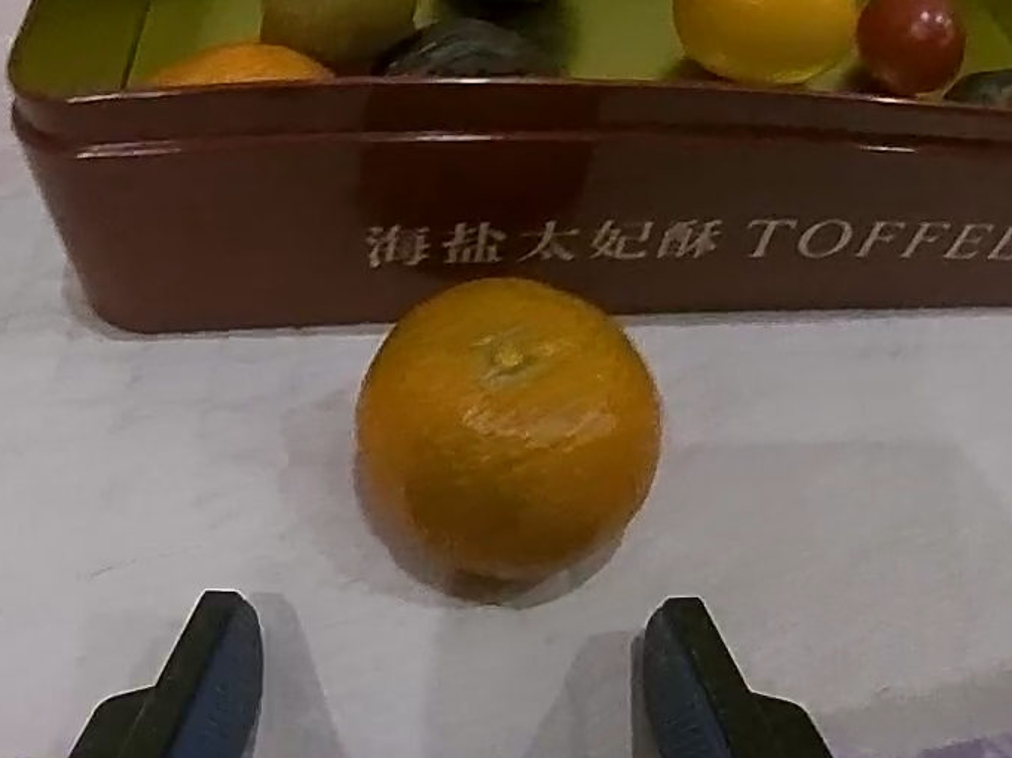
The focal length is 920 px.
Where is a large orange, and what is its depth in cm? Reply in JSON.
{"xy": [507, 449], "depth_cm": 11.3}
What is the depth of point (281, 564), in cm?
13.3
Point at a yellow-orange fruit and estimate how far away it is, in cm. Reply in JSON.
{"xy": [764, 3], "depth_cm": 17.3}
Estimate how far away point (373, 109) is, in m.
0.118
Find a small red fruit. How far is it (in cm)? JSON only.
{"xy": [908, 37], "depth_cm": 18.2}
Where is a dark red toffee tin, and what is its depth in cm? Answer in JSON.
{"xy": [222, 248], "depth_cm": 13.8}
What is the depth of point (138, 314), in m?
0.150
